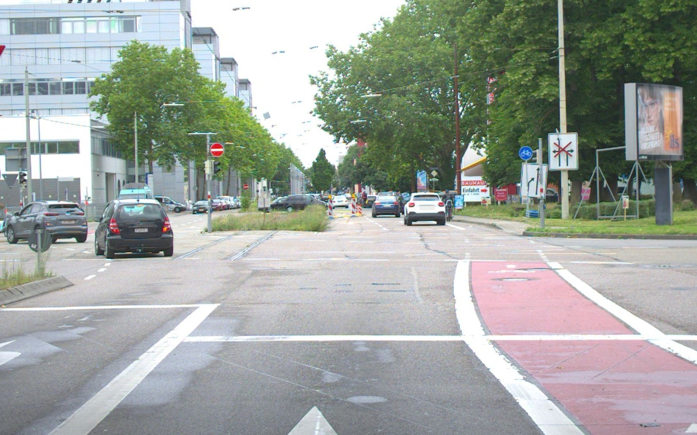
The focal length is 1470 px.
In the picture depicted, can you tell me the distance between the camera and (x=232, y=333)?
54.1ft

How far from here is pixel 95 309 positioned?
20.8m

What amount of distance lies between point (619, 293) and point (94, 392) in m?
12.5

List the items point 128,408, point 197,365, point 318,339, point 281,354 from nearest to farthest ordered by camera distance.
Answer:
point 128,408
point 197,365
point 281,354
point 318,339

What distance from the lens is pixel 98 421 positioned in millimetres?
10290

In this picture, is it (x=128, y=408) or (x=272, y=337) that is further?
(x=272, y=337)

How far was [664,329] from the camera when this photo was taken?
1672cm

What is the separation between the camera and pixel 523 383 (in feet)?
39.8

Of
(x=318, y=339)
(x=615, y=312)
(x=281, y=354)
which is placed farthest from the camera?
(x=615, y=312)

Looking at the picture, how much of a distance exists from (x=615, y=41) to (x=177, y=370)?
69245mm

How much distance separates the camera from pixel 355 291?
78.9 feet

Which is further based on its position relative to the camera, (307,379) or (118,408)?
(307,379)

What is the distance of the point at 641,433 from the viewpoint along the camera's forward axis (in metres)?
9.67

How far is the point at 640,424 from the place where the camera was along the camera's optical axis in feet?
32.9

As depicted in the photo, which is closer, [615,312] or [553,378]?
[553,378]

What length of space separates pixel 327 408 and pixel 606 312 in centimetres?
882

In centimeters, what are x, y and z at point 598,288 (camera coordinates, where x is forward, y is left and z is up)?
(2364, -401, -113)

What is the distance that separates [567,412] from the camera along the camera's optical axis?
10559mm

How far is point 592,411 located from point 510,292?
1239cm

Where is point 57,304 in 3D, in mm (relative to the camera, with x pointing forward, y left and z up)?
(22000, 4334, -1297)

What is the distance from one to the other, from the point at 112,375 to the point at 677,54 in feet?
225

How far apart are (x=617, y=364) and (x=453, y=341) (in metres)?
2.39

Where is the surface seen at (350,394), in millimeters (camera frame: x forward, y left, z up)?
(11593, -12, -1383)
